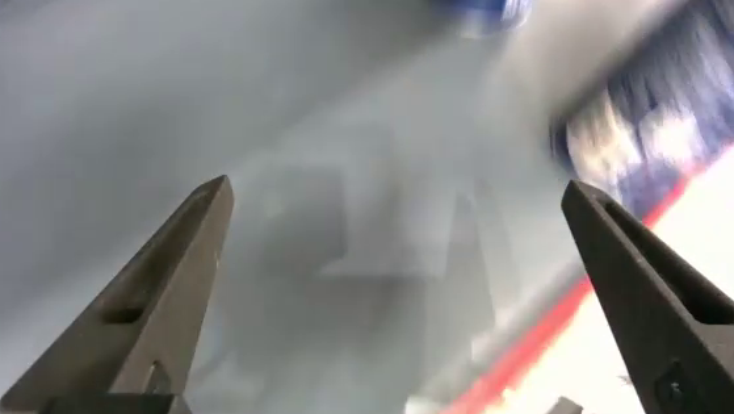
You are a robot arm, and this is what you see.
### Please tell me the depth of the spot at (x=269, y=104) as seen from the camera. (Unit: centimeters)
21.5 centimeters

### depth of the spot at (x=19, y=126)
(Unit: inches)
8.2 inches

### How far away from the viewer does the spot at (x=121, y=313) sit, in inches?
3.2 inches

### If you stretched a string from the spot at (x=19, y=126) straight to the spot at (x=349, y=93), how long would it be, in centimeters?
16.1 centimeters

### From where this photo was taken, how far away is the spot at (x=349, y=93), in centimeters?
21.9 centimeters

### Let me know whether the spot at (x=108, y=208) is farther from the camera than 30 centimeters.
no

